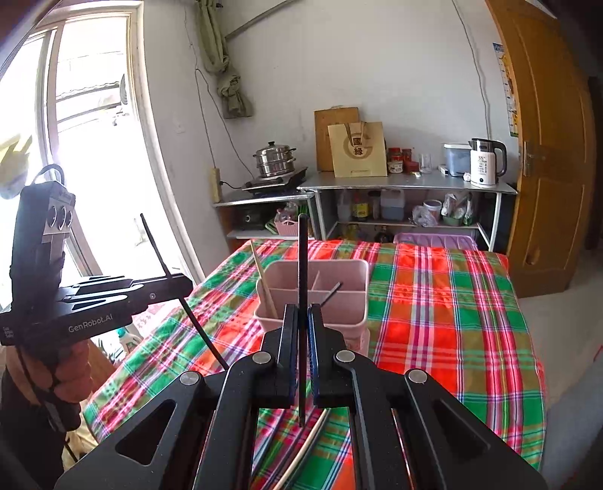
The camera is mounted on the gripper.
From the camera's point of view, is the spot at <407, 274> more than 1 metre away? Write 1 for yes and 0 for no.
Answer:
0
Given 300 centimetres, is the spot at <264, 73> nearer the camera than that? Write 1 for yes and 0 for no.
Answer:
1
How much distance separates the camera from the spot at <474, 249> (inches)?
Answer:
Its depth is about 41.8 inches.
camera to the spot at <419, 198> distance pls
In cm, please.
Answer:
137.9 centimetres.
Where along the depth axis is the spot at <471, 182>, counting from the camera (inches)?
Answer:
Roughly 35.5 inches.
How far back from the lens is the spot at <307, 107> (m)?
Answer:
I'd estimate 1.403 metres.
